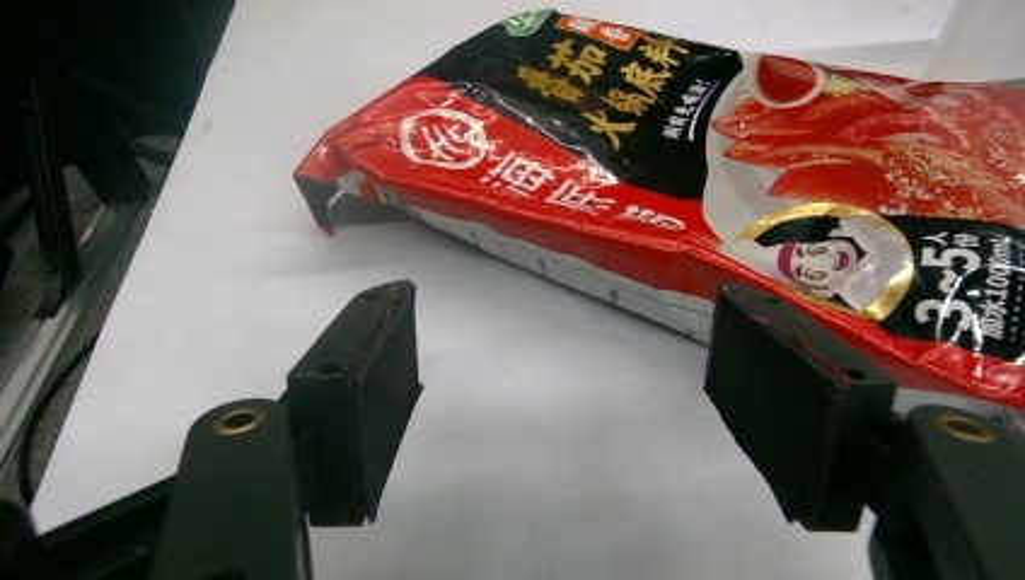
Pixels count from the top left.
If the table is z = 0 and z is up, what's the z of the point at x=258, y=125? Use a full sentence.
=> Measured up from the table, the point at x=258, y=125 is at 0.000 meters.
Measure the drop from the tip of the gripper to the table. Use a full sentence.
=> The tool tip's height over the table is 0.029 meters.
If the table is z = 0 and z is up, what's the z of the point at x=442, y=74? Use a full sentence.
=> Measured up from the table, the point at x=442, y=74 is at 0.034 meters.
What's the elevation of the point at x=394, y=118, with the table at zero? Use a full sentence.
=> The point at x=394, y=118 is 0.033 meters above the table.
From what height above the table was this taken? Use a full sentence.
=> The lens's height over the table is 0.119 meters.
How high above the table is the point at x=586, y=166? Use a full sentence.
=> The point at x=586, y=166 is 0.023 meters above the table.
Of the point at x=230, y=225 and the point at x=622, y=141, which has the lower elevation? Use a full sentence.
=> Of the point at x=230, y=225 and the point at x=622, y=141, the point at x=230, y=225 is lower.
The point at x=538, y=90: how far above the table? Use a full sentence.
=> Relative to the table, the height of the point at x=538, y=90 is 0.030 meters.
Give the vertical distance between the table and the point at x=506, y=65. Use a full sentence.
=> Measured up from the table, the point at x=506, y=65 is at 0.032 meters.
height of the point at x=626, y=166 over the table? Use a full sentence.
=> Relative to the table, the height of the point at x=626, y=166 is 0.022 meters.
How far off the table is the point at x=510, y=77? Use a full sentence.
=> Relative to the table, the height of the point at x=510, y=77 is 0.032 meters.
